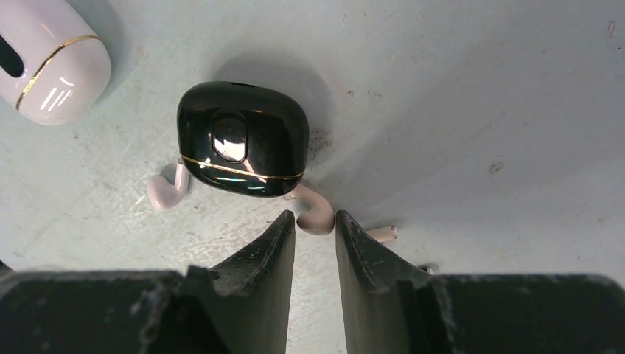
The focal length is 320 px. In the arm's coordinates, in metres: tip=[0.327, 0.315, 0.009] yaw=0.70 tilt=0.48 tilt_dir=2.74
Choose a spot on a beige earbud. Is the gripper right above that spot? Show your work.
Beige earbud: pixel (315, 215)
Going straight down, the gripper lands at: (313, 215)
Error right in the picture ≈ 0.001 m
Error up in the picture ≈ -0.001 m
Picture right, in the arm's axes = (cos(yaw), sin(yaw)) = (cos(0.70), sin(0.70)) = (0.765, 0.644)
Picture up, in the arm's axes = (-sin(yaw), cos(yaw)) = (-0.644, 0.765)
Move = error right × picture right + error up × picture up = 0.001 × (0.765, 0.644) + (-0.001) × (-0.644, 0.765) = (0.001, 0.000) m
Target = tip + move = (0.327, 0.315) + (0.001, 0.000) = (0.328, 0.315) m
Distance to move = √(0.001² + 0.000²) = 0.001 m
Lined up (within 0.02 m)? 0.001 < 0.02, so yes
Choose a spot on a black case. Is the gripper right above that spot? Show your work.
Black case: pixel (243, 140)
Going straight down, the gripper lands at: (313, 215)
Error right in the picture ≈ -0.021 m
Error up in the picture ≈ 0.042 m
Picture right, in the arm's axes = (cos(yaw), sin(yaw)) = (cos(0.70), sin(0.70)) = (0.765, 0.644)
Picture up, in the arm's axes = (-sin(yaw), cos(yaw)) = (-0.644, 0.765)
Move = error right × picture right + error up × picture up = -0.021 × (0.765, 0.644) + 0.042 × (-0.644, 0.765) = (-0.043, 0.019) m
Target = tip + move = (0.327, 0.315) + (-0.043, 0.019) = (0.284, 0.334) m
Distance to move = √((-0.043)² + 0.019²) = 0.047 m
Lined up (within 0.02 m)? 0.047 ≥ 0.02, so no
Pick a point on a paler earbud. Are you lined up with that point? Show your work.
Paler earbud: pixel (166, 189)
Going straight down, the gripper lands at: (313, 215)
Error right in the picture ≈ -0.073 m
Error up in the picture ≈ 0.008 m
Picture right, in the arm's axes = (cos(yaw), sin(yaw)) = (cos(0.70), sin(0.70)) = (0.765, 0.644)
Picture up, in the arm's axes = (-sin(yaw), cos(yaw)) = (-0.644, 0.765)
Move = error right × picture right + error up × picture up = -0.073 × (0.765, 0.644) + 0.008 × (-0.644, 0.765) = (-0.061, -0.041) m
Target = tip + move = (0.327, 0.315) + (-0.061, -0.041) = (0.266, 0.274) m
Distance to move = √((-0.061)² + (-0.041)²) = 0.073 m
Lined up (within 0.02 m)? 0.073 ≥ 0.02, so no
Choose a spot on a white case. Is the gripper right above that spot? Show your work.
White case: pixel (48, 62)
Going straight down, the gripper lands at: (313, 215)
Error right in the picture ≈ -0.097 m
Error up in the picture ≈ 0.070 m
Picture right, in the arm's axes = (cos(yaw), sin(yaw)) = (cos(0.70), sin(0.70)) = (0.765, 0.644)
Picture up, in the arm's axes = (-sin(yaw), cos(yaw)) = (-0.644, 0.765)
Move = error right × picture right + error up × picture up = -0.097 × (0.765, 0.644) + 0.070 × (-0.644, 0.765) = (-0.119, -0.009) m
Target = tip + move = (0.327, 0.315) + (-0.119, -0.009) = (0.208, 0.306) m
Distance to move = √((-0.119)² + (-0.009)²) = 0.119 m
Lined up (within 0.02 m)? 0.119 ≥ 0.02, so no
